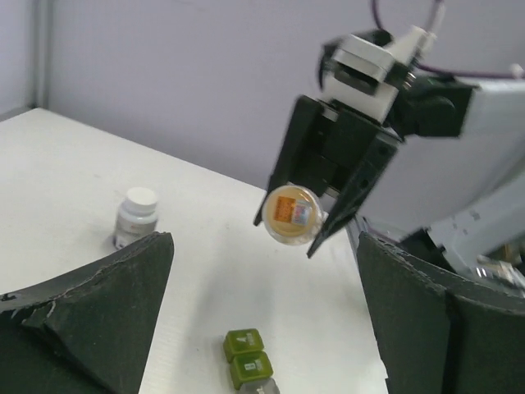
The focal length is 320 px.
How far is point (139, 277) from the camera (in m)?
0.11
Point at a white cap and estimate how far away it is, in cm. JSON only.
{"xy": [141, 200], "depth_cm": 39.7}
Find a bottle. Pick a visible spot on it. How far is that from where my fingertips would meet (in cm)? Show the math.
Where the fingertips would meet: at (263, 239), depth ≈ 14.9 cm
Bottle: at (137, 217), depth ≈ 39.9 cm
Ahead = object depth − fingertip depth = 39.9 − 14.9 = 25.0 cm
Right of the fingertips ≈ -15.6 cm
Down from the fingertips ≈ 0.3 cm
Total distance = √(ahead² + right² + down²) = √(25.0² + (-15.6)² + 0.3²) = 29.5 cm
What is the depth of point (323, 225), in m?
0.28
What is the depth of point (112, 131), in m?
0.72
